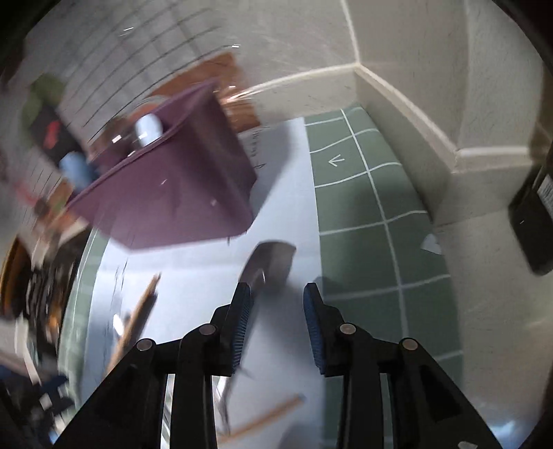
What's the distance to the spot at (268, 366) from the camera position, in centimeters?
The depth is 11.4 centimeters.

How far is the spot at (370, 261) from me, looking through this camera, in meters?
Its depth is about 0.126 meters.

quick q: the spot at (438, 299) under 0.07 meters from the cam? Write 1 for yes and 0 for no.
0

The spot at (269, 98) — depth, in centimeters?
23.0 centimeters from the camera.

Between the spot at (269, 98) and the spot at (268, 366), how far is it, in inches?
11.0 inches or so.

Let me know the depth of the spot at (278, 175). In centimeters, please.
I'd estimate 20.0 centimeters.

